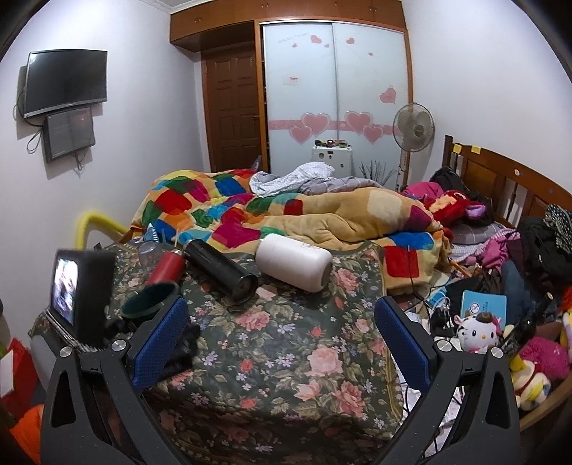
Input: The floral cloth at pixel (286, 358) is how far from the camera? I need it in feet.
Output: approximately 1.0 feet
Input: Find the distance between the patchwork blanket at pixel (250, 215) and the point at (388, 121). I need it in feet.
Output: approximately 6.1 feet
Input: Which one is deeper in the image, the point at (248, 418) or the point at (278, 147)?
Output: the point at (278, 147)
Input: How much distance separates the camera from the point at (210, 86)? I need it in feet.
Output: approximately 7.7 feet
Input: Tell me how far it is between the point at (210, 86) and the floral cloth at pixel (286, 358). I need it in feet.
Output: approximately 10.4 feet
